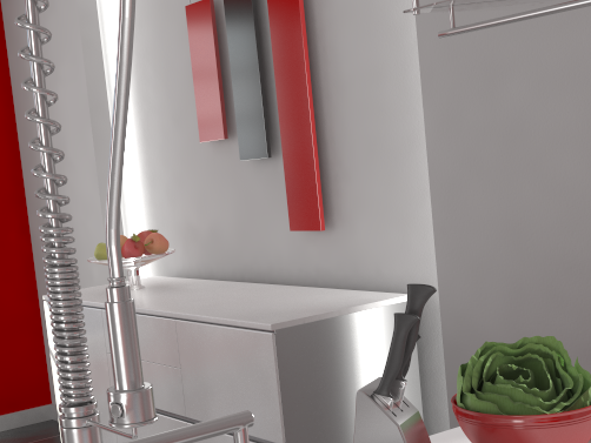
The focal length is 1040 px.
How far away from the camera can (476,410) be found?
1620 mm

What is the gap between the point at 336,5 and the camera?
3.93m

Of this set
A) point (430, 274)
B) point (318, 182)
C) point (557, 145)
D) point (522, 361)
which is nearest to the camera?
point (522, 361)

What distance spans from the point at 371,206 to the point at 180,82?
4.50 feet

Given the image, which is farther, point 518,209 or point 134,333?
point 518,209

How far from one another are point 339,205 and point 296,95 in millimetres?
456

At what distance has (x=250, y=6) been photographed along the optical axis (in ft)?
13.9

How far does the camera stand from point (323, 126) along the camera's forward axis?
4072 millimetres

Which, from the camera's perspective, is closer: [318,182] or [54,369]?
[318,182]

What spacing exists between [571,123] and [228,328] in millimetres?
1286

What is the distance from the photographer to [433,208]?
132 inches

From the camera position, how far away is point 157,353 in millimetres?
3933

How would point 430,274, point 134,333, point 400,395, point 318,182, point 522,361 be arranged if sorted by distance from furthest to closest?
point 318,182
point 430,274
point 522,361
point 400,395
point 134,333

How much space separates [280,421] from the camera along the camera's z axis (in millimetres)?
3334

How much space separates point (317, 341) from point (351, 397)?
0.25m

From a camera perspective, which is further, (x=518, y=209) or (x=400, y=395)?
(x=518, y=209)

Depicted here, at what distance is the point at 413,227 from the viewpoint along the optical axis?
3.74m

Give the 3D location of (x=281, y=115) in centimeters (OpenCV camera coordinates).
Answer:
(-6, -42, 417)

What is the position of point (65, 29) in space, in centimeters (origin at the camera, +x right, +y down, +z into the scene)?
(-117, -97, 526)

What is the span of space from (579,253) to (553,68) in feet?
1.66

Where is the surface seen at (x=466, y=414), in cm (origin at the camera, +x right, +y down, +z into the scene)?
(26, 30, 162)

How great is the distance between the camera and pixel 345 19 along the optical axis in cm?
390

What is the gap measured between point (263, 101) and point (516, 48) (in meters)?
1.44
